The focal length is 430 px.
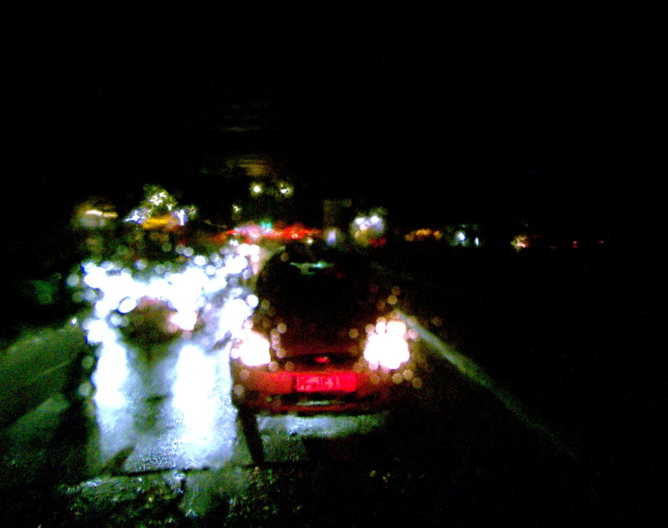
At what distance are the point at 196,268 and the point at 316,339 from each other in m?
7.19

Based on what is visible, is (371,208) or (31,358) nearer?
(31,358)

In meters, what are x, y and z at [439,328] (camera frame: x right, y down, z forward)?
(1.77, 1.06, 7.28)

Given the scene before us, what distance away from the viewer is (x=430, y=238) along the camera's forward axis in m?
64.0

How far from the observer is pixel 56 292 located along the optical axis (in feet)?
13.9

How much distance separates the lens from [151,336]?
8051 mm

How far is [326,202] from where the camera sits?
41.6 m

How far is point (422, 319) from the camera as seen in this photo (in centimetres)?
809

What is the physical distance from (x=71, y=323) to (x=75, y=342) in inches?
10.6

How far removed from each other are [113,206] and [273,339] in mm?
24802

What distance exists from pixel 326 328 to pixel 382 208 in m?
59.1

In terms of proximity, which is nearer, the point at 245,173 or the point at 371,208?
the point at 245,173

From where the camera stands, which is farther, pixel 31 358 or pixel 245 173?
pixel 245 173

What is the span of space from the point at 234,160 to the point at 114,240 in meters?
12.1

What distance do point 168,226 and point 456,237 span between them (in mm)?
51732

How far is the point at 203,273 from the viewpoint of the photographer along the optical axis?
9416 mm

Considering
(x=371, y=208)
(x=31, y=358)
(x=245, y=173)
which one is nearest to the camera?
(x=31, y=358)

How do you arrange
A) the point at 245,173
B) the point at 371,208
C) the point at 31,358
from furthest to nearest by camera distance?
the point at 371,208 > the point at 245,173 > the point at 31,358

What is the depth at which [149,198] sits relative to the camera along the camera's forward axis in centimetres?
6477

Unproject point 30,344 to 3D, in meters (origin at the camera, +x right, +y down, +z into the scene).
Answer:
(-2.56, 0.67, 3.56)

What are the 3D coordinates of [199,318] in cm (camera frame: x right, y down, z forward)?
(-274, 108, 866)

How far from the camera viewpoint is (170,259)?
8.31 metres

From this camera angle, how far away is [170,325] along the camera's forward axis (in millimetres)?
8170
